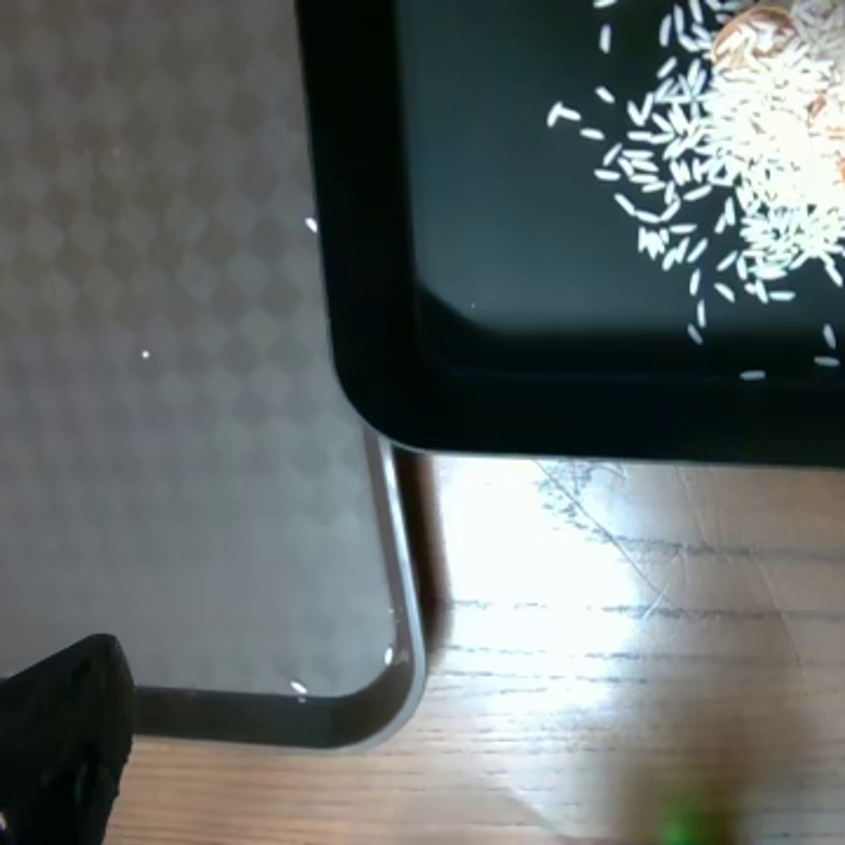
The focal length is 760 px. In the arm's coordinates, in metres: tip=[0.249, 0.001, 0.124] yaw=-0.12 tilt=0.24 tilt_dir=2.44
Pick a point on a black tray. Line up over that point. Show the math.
Black tray: pixel (524, 353)
Going straight down, the gripper lands at: (582, 425)
Offset right in the picture ≈ -0.020 m
Offset up in the picture ≈ 0.015 m
Picture right, in the arm's axes = (cos(yaw), sin(yaw)) = (cos(-0.12), sin(-0.12)) = (0.993, -0.120)
Picture up, in the arm's axes = (-sin(yaw), cos(yaw)) = (0.120, 0.993)
Move = offset right * picture right + offset up * picture up = -0.020 * (0.993, -0.120) + 0.015 * (0.120, 0.993) = (-0.018, 0.017) m
New position = tip + move = (0.249, 0.001) + (-0.018, 0.017) = (0.231, 0.018) m
Distance to move = sqrt((-0.018)^2 + 0.017^2) = 0.025 m
Already lined up (within 0.02 m)? 0.025 >= 0.02, so no
